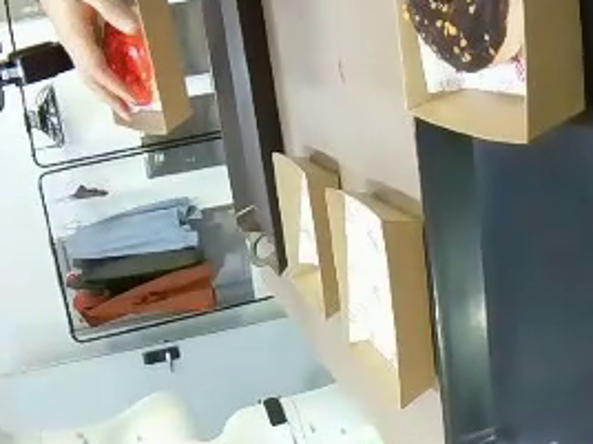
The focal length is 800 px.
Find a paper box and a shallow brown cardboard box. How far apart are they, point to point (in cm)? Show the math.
Paper box: pixel (377, 241), depth ≈ 57.3 cm
Shallow brown cardboard box: pixel (490, 115), depth ≈ 34.7 cm
Offset across the image ≈ 6.2 cm
Depth offset = 57.3 - 34.7 = 22.6 cm
Distance = sqrt(offset across the image^2 + depth offset^2) = sqrt(6.2^2 + 22.6^2) = 23.4 cm
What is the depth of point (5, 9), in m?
4.064
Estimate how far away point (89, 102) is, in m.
4.406
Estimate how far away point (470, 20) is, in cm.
32.6
